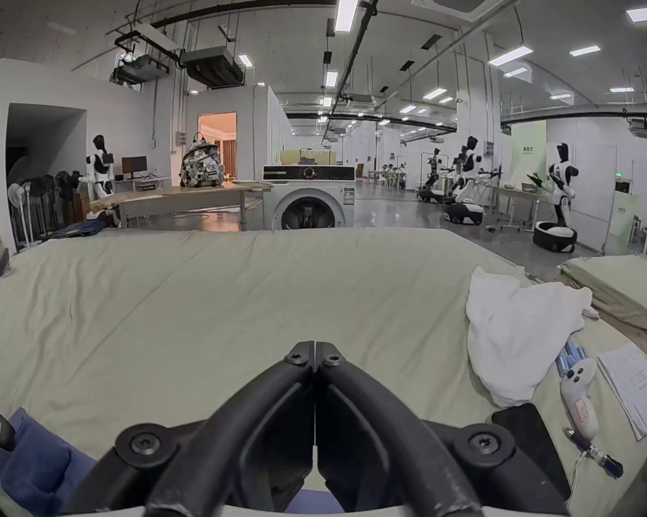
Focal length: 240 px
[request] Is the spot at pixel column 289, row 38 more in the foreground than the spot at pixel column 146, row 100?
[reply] No
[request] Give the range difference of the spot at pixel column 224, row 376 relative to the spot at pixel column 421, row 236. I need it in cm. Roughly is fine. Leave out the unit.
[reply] -64
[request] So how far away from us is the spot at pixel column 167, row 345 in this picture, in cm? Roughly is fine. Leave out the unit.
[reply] 34
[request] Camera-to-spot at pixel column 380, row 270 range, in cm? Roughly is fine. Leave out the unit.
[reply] 63
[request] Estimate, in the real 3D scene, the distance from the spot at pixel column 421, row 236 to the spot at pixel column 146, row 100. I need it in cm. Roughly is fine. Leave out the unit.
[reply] 711
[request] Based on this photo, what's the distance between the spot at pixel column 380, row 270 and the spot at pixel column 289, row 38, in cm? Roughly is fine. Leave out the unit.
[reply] 789
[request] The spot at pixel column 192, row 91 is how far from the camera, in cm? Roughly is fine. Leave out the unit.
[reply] 499
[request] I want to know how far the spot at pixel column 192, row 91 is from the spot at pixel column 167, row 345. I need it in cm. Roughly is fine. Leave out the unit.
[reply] 736
